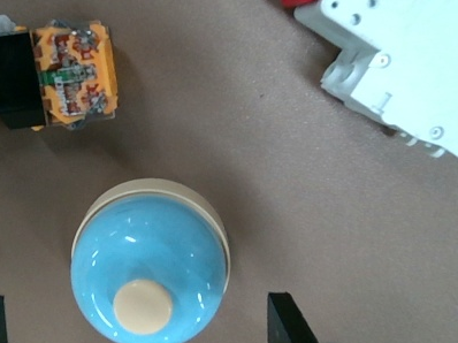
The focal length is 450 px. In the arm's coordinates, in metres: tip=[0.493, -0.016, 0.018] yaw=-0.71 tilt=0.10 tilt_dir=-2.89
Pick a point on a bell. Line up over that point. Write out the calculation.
Bell: pixel (150, 265)
Where the gripper would land: (136, 302)
Error right in the image ≈ 0.006 m
Error up in the image ≈ 0.019 m
Image right, in the arm's axes = (cos(yaw), sin(yaw)) = (cos(-0.71), sin(-0.71)) = (0.758, -0.652)
Image up, in the arm's axes = (-sin(yaw), cos(yaw)) = (0.652, 0.758)
Move = error right · image right + error up · image up = 0.006 · (0.758, -0.652) + 0.019 · (0.652, 0.758) = (0.017, 0.010) m
New position = tip + move = (0.493, -0.016) + (0.017, 0.010) = (0.510, -0.006) m
Distance to move = √(0.017² + 0.010²) = 0.01972 m
Lined up already (within 0.02 m)? 0.01972 < 0.02, so yes
